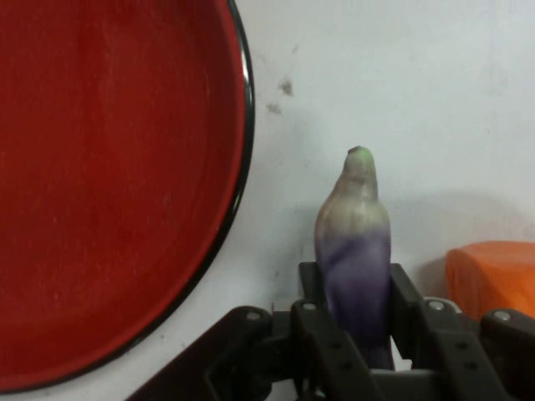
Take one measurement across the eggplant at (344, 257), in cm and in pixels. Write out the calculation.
True size ~ 2.4 cm
Edge pixels: (315, 258), (390, 257)
Size in pixels = sqrt((390 - 315)**2 + (258 - 257)**2) = 75 px
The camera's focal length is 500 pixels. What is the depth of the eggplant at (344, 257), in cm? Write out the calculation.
Distance from the camera = focal length * true size / size in pixels = 500 * 2.4 / 75 = 16.0 cm
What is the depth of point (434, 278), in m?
0.240
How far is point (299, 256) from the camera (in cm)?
24.5
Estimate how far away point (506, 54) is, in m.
0.238
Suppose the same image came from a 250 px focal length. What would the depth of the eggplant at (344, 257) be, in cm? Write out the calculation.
Distance from the camera = focal length * true size / size in pixels = 250 * 2.4 / 75 = 8.0 cm
